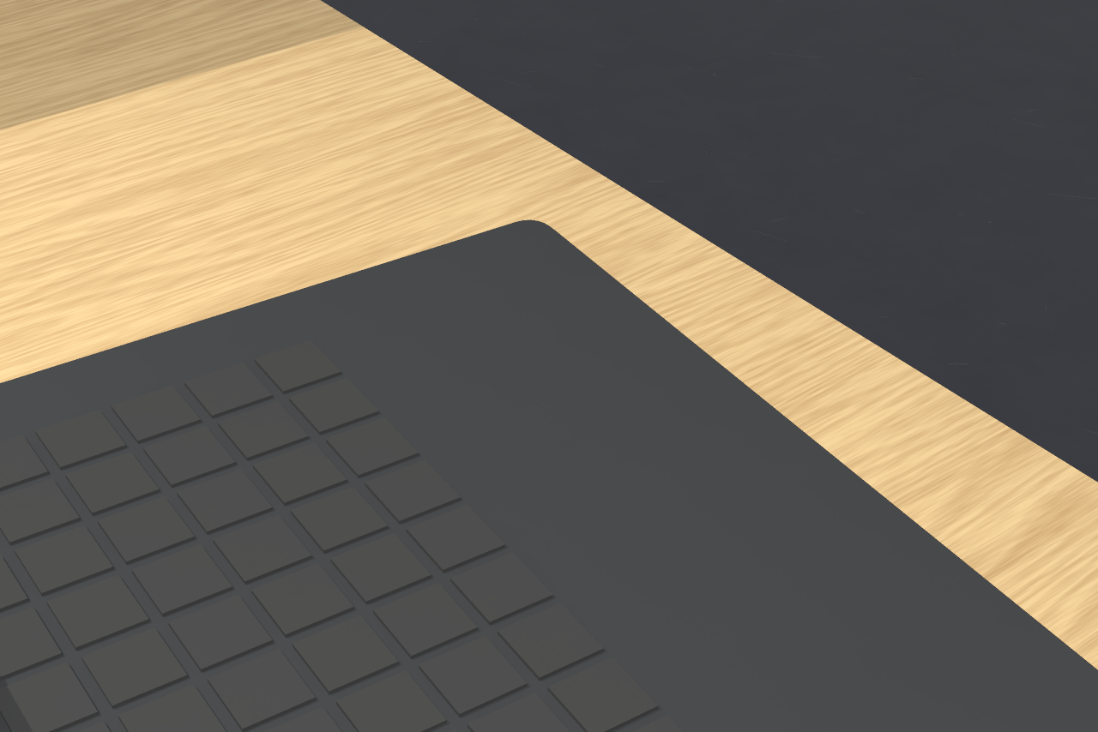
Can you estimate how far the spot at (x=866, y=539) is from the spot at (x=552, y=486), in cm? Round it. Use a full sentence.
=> A string stretched from the spot at (x=552, y=486) to the spot at (x=866, y=539) would measure 7cm.
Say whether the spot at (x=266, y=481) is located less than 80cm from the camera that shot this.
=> yes
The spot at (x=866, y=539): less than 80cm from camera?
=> yes
